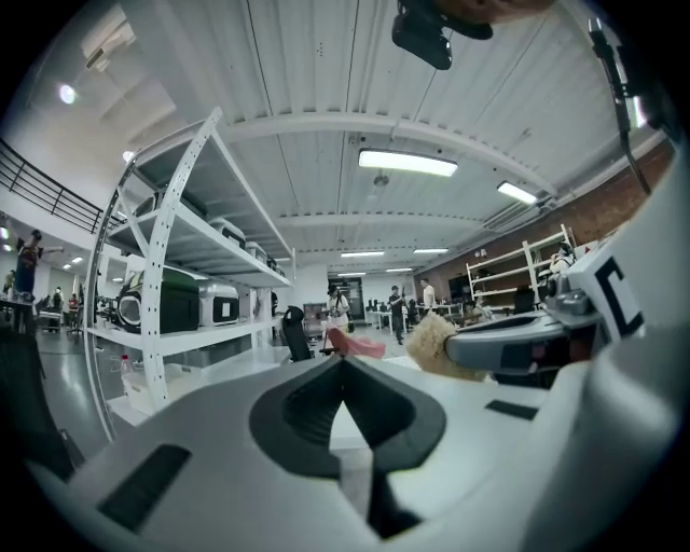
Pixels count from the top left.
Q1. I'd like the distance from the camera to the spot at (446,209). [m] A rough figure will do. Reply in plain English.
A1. The z-distance from the camera to the spot at (446,209) is 3.06 m.

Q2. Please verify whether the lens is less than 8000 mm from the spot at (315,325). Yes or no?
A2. yes

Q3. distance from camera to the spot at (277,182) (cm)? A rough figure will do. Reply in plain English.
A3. The depth of the spot at (277,182) is 212 cm.

